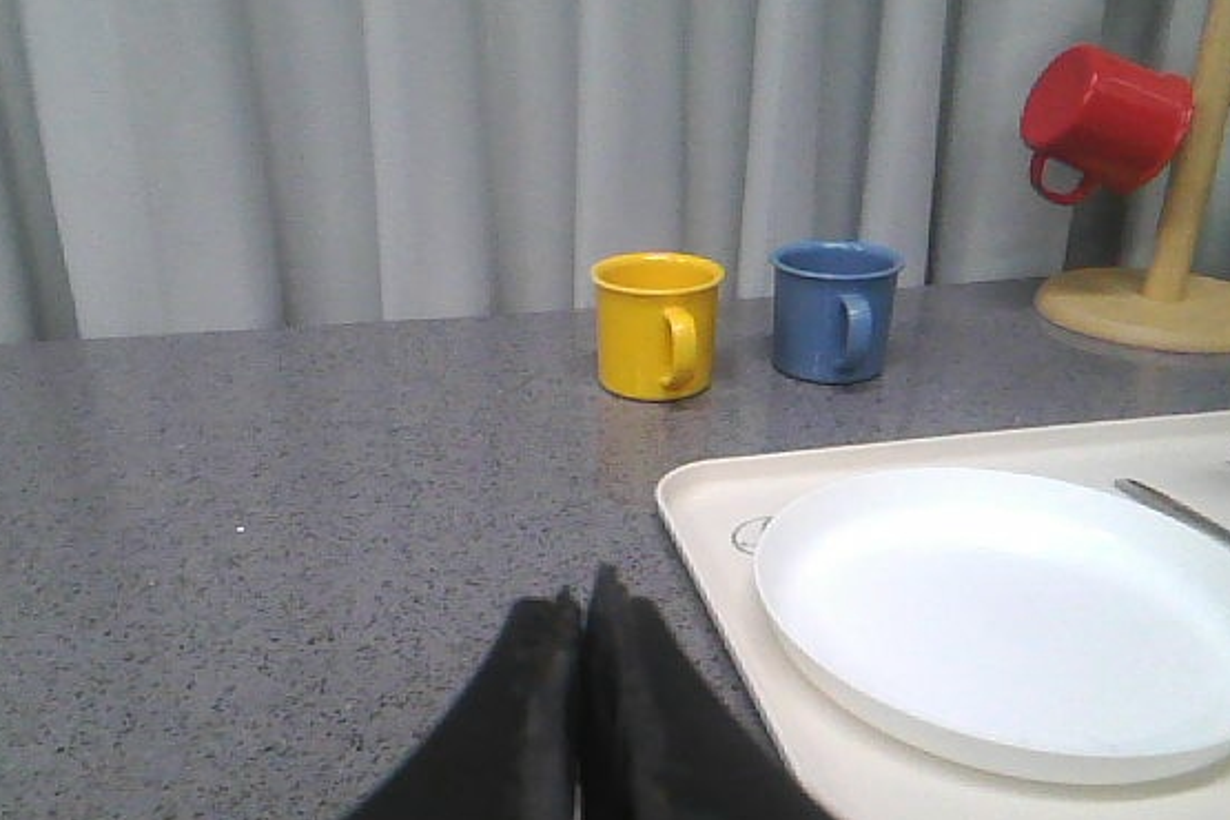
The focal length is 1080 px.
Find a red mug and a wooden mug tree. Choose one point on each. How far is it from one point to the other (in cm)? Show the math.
Red mug: at (1104, 116), depth ≈ 65.6 cm
Wooden mug tree: at (1175, 191), depth ≈ 71.3 cm
Gap in the image plane ≈ 8.0 cm
Depth gap = 71.3 - 65.6 = 5.7 cm
Straight-line distance = √(gap in the image plane² + depth gap²) = √(8.0² + 5.7²) = 9.8 cm
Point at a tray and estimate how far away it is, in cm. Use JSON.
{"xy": [732, 546], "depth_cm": 47.6}
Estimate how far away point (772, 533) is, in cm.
44.9
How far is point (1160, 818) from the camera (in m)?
0.326
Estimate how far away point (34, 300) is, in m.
0.747
